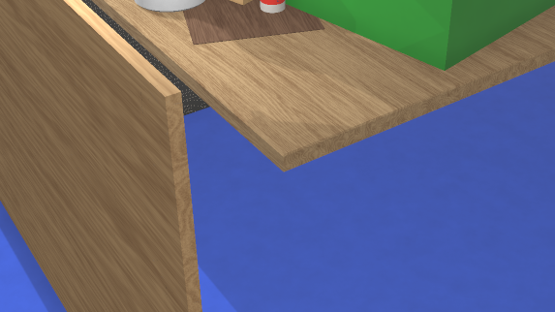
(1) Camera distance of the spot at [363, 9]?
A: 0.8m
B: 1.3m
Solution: B: 1.3m
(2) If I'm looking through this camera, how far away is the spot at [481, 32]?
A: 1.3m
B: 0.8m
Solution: A: 1.3m
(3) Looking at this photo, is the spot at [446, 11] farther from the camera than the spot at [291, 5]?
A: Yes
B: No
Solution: B: No
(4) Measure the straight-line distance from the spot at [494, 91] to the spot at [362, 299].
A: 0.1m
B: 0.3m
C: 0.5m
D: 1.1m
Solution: D: 1.1m
